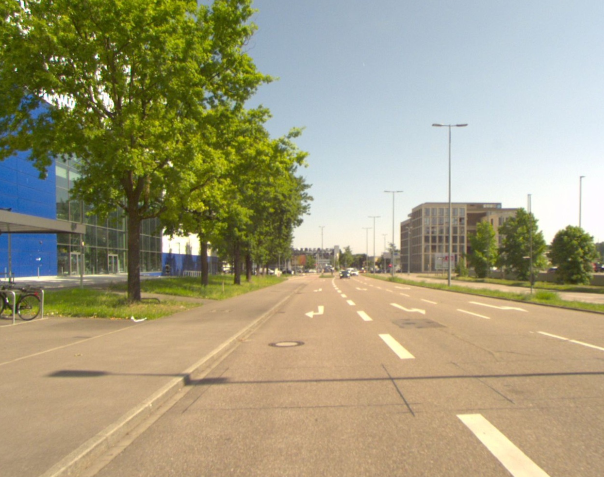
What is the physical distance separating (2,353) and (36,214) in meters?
33.7

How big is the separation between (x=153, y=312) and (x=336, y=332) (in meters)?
7.61

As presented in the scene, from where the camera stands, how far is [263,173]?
17.4 meters

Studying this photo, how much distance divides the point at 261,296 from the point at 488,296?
13.1 metres

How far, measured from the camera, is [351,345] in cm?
952

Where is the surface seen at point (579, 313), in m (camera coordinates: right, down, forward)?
(9.24, 2.50, 14.13)

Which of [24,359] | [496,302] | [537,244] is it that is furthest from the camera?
[537,244]

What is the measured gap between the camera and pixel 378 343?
9607mm

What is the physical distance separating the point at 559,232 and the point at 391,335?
48093 mm

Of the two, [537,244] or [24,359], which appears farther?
[537,244]

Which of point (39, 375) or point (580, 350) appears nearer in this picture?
point (39, 375)

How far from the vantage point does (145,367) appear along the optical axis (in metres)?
7.44

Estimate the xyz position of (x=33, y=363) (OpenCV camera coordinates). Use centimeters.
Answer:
(-460, 217, 765)

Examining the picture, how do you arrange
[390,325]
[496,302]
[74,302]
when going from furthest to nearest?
[496,302], [74,302], [390,325]

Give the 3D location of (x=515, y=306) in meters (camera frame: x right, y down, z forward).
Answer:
(8.67, 2.75, 17.24)

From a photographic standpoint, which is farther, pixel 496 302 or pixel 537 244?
pixel 537 244

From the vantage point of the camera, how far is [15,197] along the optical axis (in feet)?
115

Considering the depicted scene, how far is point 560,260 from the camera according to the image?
48647 mm

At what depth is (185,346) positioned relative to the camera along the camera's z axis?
958 centimetres

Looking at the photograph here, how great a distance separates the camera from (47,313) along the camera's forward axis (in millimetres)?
13933

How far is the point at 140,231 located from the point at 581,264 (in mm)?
47029

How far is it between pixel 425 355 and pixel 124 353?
5838 mm

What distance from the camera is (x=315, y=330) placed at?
40.9 ft
